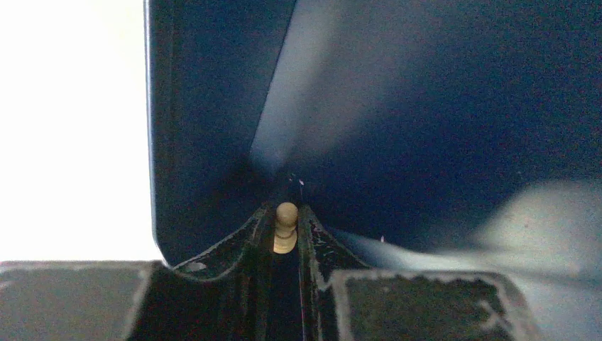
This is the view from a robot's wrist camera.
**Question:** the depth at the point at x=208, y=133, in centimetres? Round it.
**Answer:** The camera is 10 cm from the point at x=208, y=133.

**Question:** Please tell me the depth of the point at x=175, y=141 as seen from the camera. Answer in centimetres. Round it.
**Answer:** Its depth is about 9 cm.

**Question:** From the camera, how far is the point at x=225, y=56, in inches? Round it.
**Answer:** The point at x=225, y=56 sits about 3 in away.

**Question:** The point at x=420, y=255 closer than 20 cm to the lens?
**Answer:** yes

